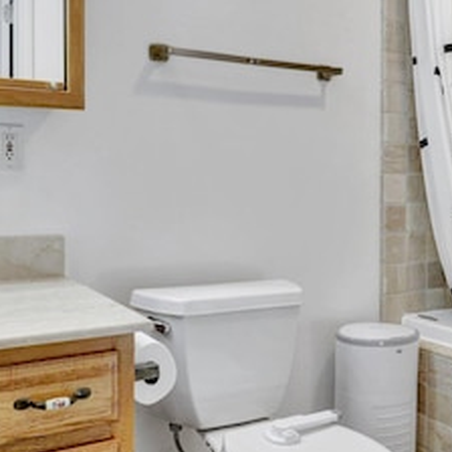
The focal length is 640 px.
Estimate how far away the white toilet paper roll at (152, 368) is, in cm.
142.3
